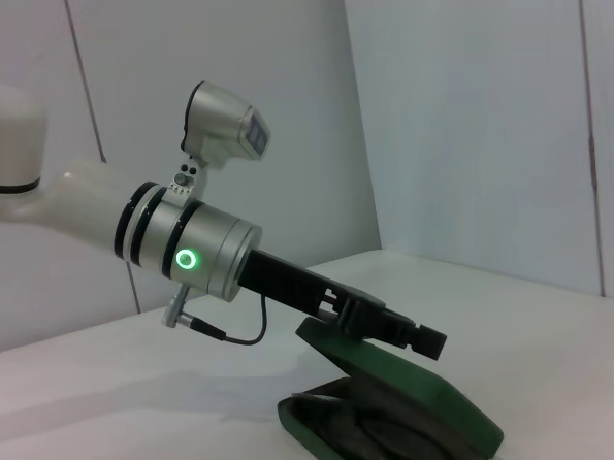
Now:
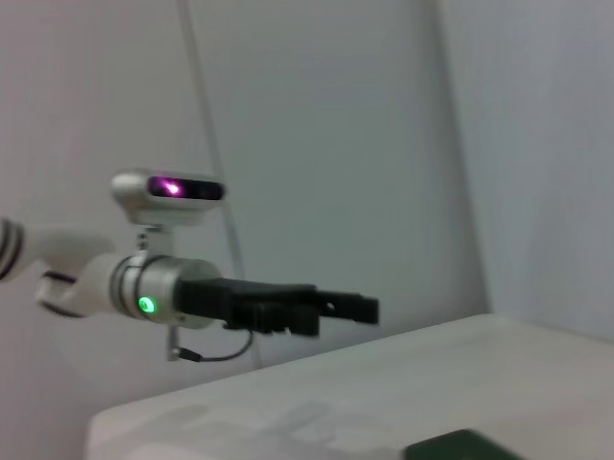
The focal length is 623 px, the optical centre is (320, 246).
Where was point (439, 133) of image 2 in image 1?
[337, 63]
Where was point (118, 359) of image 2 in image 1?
out of view
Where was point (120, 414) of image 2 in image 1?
out of view
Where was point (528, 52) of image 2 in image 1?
out of view
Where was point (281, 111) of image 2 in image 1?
[164, 33]
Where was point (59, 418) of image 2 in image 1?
out of view
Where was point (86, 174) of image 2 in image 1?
out of view
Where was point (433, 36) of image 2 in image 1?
out of view
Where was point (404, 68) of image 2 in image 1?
out of view
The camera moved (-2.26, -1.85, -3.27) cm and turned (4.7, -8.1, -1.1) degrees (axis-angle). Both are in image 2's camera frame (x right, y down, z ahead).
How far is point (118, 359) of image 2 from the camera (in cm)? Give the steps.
Same point in image 1: out of view, so can't triangulate
Estimated depth ≈ 81.4 cm
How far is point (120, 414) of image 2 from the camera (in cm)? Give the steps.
Same point in image 1: out of view, so can't triangulate
Estimated depth ≈ 76.3 cm
